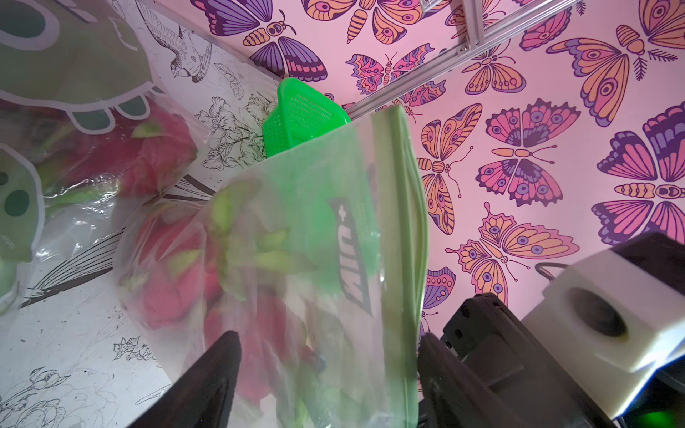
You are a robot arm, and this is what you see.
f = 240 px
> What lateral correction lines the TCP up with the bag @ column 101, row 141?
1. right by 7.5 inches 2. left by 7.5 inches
2
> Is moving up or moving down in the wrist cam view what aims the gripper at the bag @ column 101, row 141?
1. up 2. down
1
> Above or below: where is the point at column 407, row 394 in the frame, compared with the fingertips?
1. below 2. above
1
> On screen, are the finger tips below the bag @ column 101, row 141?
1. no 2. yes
2
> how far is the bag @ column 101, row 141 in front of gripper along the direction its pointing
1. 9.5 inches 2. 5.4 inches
2
